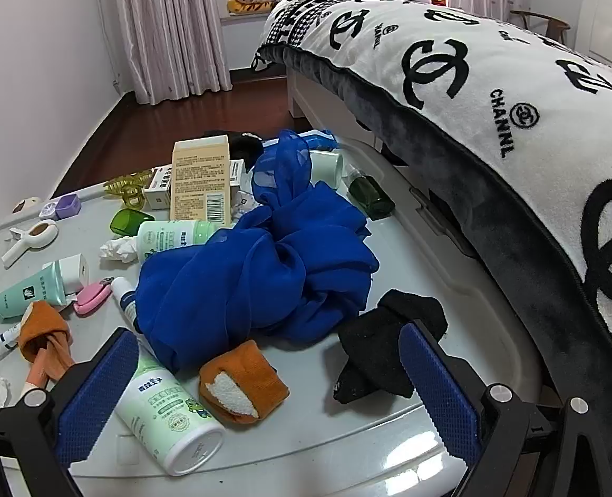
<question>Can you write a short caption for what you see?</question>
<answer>A bundle of blue fabric lies among bottles, boxes and other small items on a pale surface beside a bed.</answer>
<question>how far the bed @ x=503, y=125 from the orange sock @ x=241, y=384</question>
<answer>About 10.6 in.</answer>
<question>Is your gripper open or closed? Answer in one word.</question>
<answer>Open</answer>
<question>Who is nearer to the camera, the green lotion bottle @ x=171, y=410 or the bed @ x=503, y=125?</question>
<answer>The green lotion bottle.</answer>
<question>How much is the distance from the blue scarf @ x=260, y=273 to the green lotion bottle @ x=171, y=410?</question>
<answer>About 4.1 in.</answer>
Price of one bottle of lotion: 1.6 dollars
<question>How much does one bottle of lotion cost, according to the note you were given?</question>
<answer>One bottle of lotion costs 1.6 dollars.</answer>
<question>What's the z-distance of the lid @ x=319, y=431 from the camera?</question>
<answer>About 7.5 in.</answer>
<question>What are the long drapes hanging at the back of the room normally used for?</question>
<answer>Covering a window</answer>
